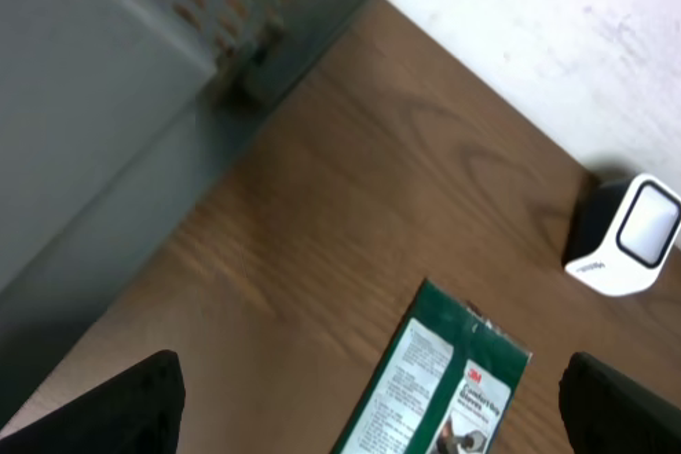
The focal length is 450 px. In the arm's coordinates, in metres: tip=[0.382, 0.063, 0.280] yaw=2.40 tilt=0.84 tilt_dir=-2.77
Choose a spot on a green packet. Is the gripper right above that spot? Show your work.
Green packet: pixel (436, 395)
Spot straight below the gripper: (207, 350)
Offset right in the picture ≈ 0.200 m
Offset up in the picture ≈ -0.038 m
Picture right, in the arm's axes = (cos(yaw), sin(yaw)) = (cos(2.40), sin(2.40)) = (-0.737, 0.675)
Picture up, in the arm's axes = (-sin(yaw), cos(yaw)) = (-0.675, -0.737)
Move = offset right × picture right + offset up × picture up = 0.200 × (-0.737, 0.675) + (-0.038) × (-0.675, -0.737) = (-0.122, 0.163) m
New position = tip + move = (0.382, 0.063) + (-0.122, 0.163) = (0.260, 0.226) m
Length of the move = √((-0.122)² + 0.163²) = 0.204 m
Lined up (within 0.02 m)? 0.204 ≥ 0.02, so no
